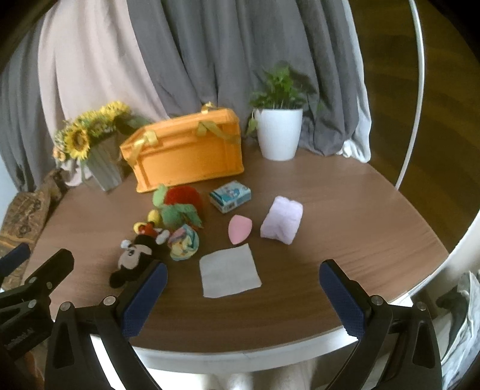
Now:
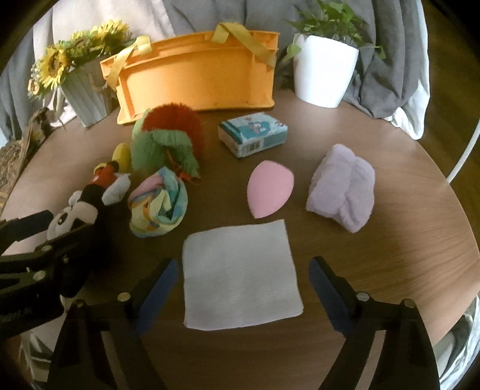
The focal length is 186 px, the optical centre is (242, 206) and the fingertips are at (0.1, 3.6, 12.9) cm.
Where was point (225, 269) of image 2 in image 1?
[221, 269]
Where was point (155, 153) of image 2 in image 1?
[177, 217]
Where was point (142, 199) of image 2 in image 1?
[176, 240]
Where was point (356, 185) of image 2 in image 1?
[286, 219]
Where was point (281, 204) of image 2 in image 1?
[246, 236]
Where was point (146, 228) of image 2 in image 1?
[181, 254]
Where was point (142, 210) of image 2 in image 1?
[179, 245]
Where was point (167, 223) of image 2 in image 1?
[191, 250]
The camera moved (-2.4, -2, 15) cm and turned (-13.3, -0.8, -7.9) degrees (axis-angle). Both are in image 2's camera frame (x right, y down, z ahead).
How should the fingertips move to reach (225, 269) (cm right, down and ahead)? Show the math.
In image 1: (221, 269)
Lens distortion: small
With the camera's turn undone = (221, 269) rotated by (13.3, 0.8, 7.9) degrees = (219, 221)
Shift in y = 221 - 269 = -48 px
Pixels from centre = 221 - 206 = 15 px
Depth = (focal length × move down - pixels from centre × move ahead) / shift = (186 × (-2) - 15 × 15) / (-48) = (-372 - 225) / (-48) = -597 / (-48) = 12.4 cm
Right of the camera ≈ -1.2 cm
Down from the camera ≈ 4.4 cm
From the fingertips = (right, down, depth) - fingertips = (-1.2, 4.4, 12.4) - (0.1, 3.6, 12.9) = (-1.3, 0.8, -0.5) cm
Between the fingers? yes
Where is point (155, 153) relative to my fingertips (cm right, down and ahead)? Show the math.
In image 1: (177, 217)
Lens distortion: too large to triangulate
Depth ≈ 15.1 cm
Right of the camera ≈ -8.0 cm
Down from the camera ≈ -4.9 cm
From the fingertips = (right, down, depth) - fingertips = (-8.0, -4.9, 15.1) - (0.1, 3.6, 12.9) = (-8.1, -8.5, 2.2) cm
Between the fingers? no
